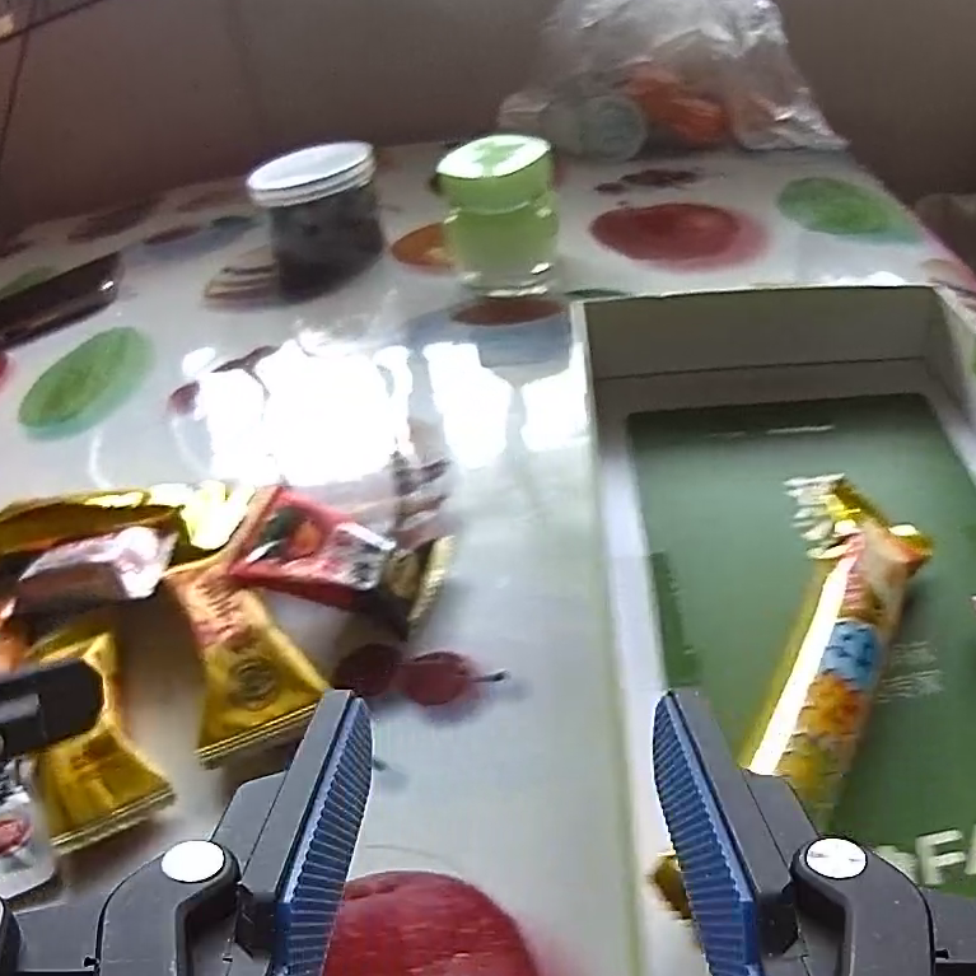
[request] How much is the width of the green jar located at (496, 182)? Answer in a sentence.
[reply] The physical width of the green jar located at (496, 182) comes out to 54 millimeters.
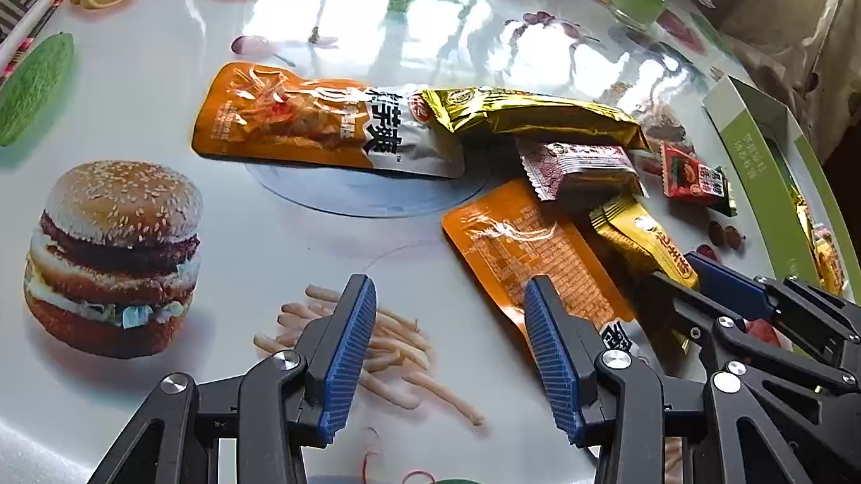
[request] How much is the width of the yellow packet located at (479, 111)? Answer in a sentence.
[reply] The physical width of the yellow packet located at (479, 111) comes out to 22 millimeters.
